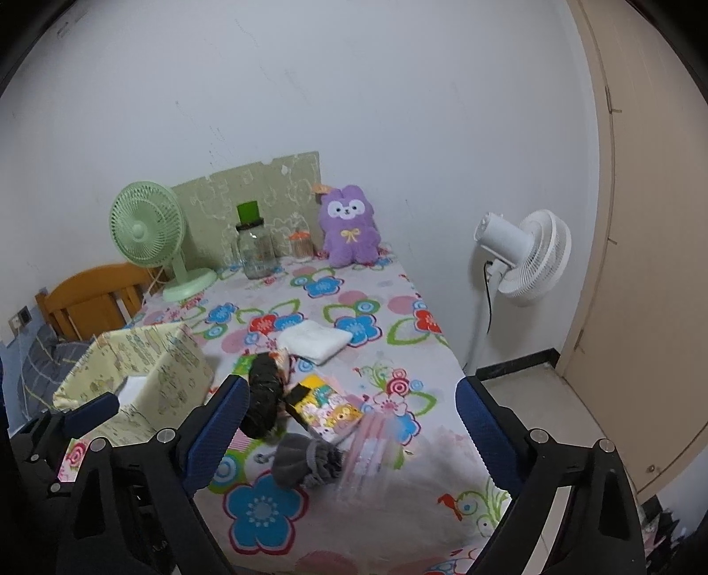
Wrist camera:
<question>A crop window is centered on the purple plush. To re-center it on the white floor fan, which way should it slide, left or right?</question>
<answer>Right</answer>
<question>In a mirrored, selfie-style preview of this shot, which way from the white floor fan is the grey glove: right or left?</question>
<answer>Right</answer>
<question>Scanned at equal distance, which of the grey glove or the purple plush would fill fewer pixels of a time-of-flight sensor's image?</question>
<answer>The grey glove</answer>
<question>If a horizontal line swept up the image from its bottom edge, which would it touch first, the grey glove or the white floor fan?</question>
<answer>The grey glove</answer>
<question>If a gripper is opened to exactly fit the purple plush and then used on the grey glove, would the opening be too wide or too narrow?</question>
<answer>Too wide</answer>
